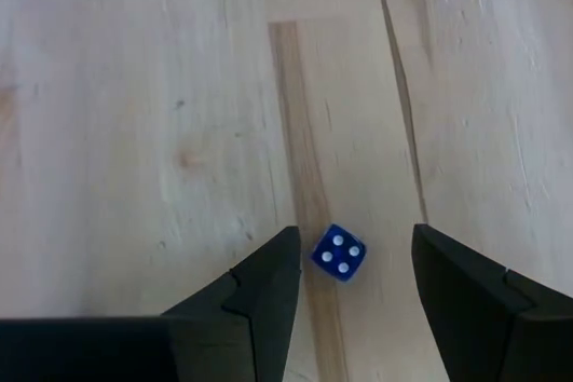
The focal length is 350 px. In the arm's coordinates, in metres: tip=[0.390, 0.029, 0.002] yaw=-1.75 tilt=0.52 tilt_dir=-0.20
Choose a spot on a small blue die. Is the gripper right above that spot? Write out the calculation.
Small blue die: at (338, 256)
Going straight down, the gripper lands at: (365, 247)
Offset right in the picture ~ -0.009 m
Offset up in the picture ~ -0.003 m
Picture right, in the arm's axes = (cos(yaw), sin(yaw)) = (cos(-1.75), sin(-1.75)) = (-0.178, -0.984)
Picture up, in the arm's axes = (-sin(yaw), cos(yaw)) = (0.984, -0.178)
Move = offset right * picture right + offset up * picture up = -0.009 * (-0.178, -0.984) + (-0.003) * (0.984, -0.178) = (-0.001, 0.009) m
Target = tip + move = (0.390, 0.029) + (-0.001, 0.009) = (0.389, 0.038) m
Distance to move = sqrt((-0.001)**2 + 0.009**2) = 0.009 m
Lined up (within 0.02 m)? 0.009 < 0.02, so yes
